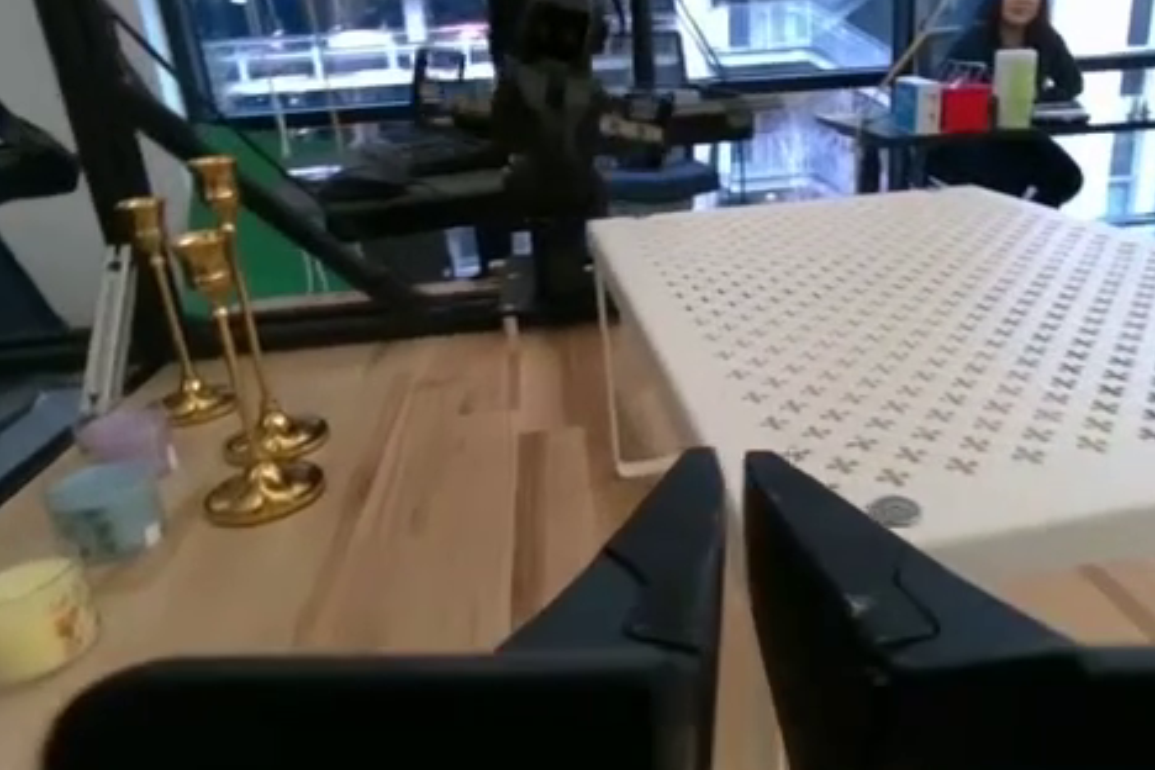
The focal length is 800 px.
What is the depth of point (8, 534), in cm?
45.8
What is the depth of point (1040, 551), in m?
0.153
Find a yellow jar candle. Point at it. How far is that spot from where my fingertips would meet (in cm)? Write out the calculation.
Where the fingertips would meet: pixel (745, 478), depth ≈ 10.9 cm
Yellow jar candle: pixel (18, 620), depth ≈ 33.4 cm
Ahead = object depth − fingertip depth = 33.4 − 10.9 = 22.5 cm
Right of the fingertips ≈ -28.4 cm
Down from the fingertips ≈ 9.9 cm
Straight-line distance = √(ahead² + right² + down²) = √(22.5² + (-28.4)² + 9.9²) = 37.6 cm
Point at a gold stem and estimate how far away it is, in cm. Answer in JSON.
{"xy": [183, 349], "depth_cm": 61.9}
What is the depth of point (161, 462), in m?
0.515
